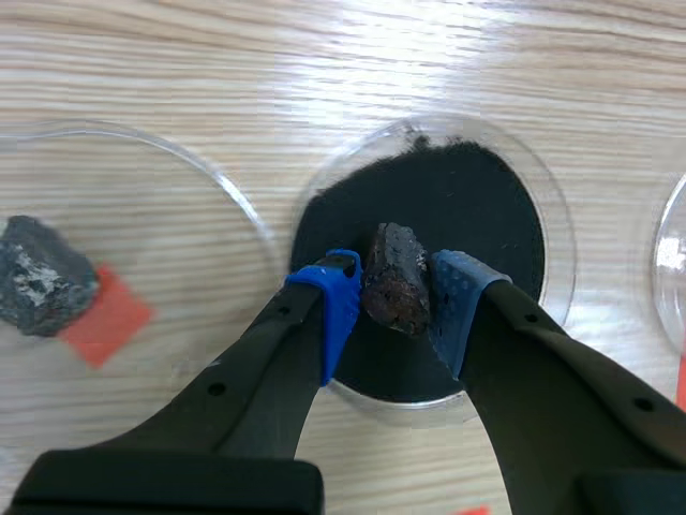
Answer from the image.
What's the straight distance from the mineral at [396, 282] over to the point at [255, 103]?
Roughly 6.9 centimetres.
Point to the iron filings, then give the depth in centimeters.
[472, 203], 14.2 centimetres
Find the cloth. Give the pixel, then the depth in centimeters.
I can't see the cloth here.
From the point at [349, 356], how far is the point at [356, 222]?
Around 4.2 centimetres.
